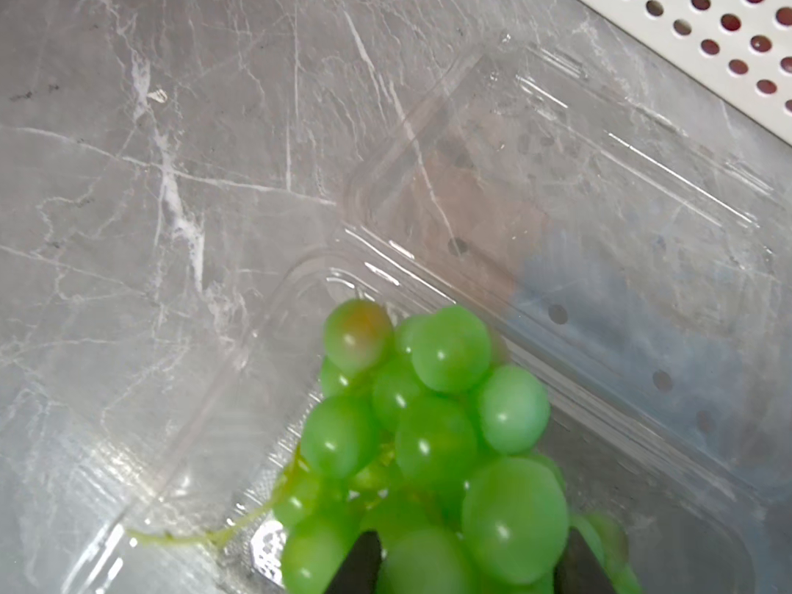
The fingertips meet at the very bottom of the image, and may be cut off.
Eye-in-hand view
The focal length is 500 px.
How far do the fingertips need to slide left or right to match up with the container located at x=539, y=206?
Right 3.1 cm
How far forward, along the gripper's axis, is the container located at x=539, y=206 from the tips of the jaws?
Roughly 15.4 cm
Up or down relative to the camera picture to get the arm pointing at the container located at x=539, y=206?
Up
